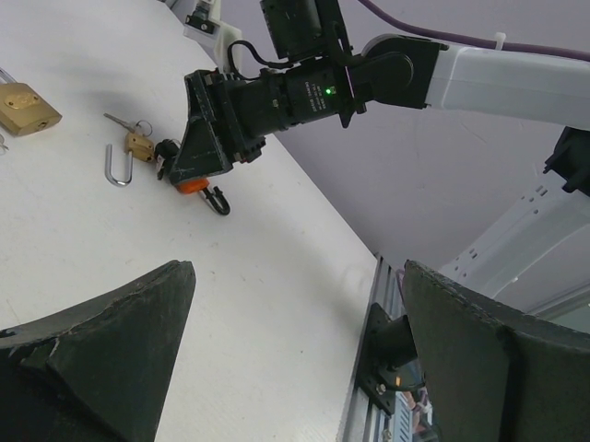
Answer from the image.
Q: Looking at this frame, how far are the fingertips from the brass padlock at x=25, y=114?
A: 29.1 cm
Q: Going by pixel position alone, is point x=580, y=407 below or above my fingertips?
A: below
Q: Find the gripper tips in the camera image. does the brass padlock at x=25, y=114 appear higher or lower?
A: higher
